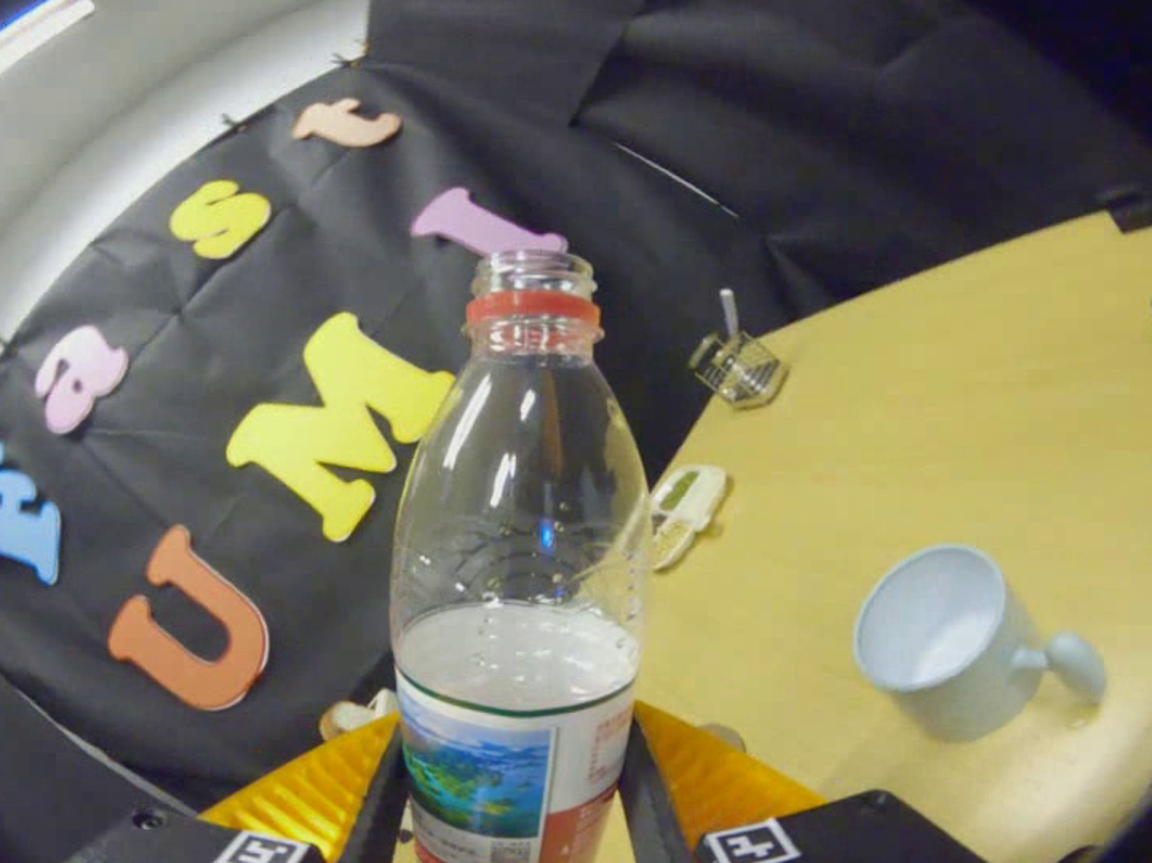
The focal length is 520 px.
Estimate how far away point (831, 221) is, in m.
0.754
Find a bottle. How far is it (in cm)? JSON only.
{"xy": [523, 510], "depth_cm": 9.8}
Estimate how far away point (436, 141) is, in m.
0.850
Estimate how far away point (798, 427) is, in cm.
61.5
